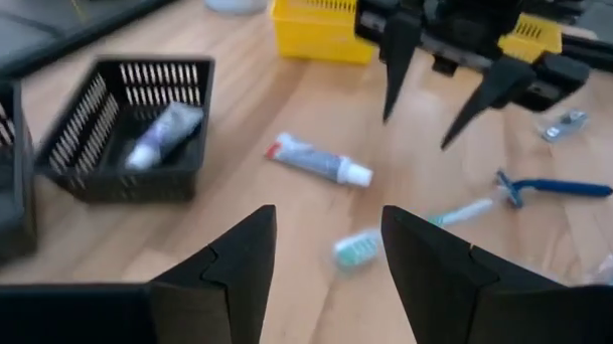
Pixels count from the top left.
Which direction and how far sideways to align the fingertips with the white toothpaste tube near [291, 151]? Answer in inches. 0.8 inches left.
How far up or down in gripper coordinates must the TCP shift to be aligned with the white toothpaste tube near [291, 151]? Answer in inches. 1.5 inches down.
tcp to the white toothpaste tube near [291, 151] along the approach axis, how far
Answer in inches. 7.8 inches.
